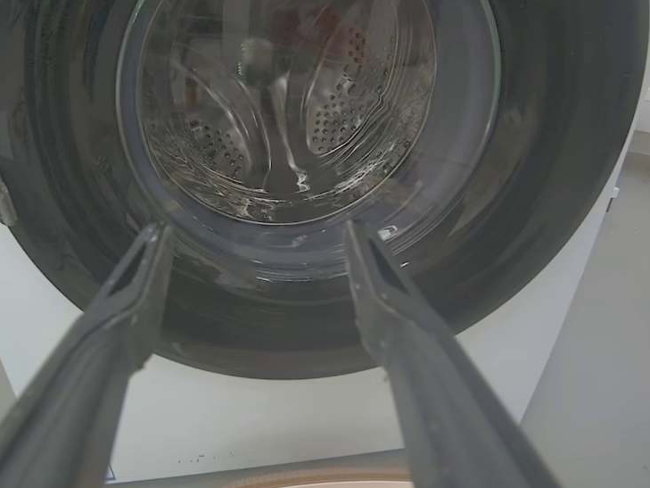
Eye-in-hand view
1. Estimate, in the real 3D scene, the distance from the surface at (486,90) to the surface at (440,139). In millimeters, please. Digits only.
60
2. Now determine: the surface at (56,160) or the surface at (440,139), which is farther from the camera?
surface at (440,139)
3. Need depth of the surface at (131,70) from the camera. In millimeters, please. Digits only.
304
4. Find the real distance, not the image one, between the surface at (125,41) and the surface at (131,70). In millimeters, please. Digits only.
22
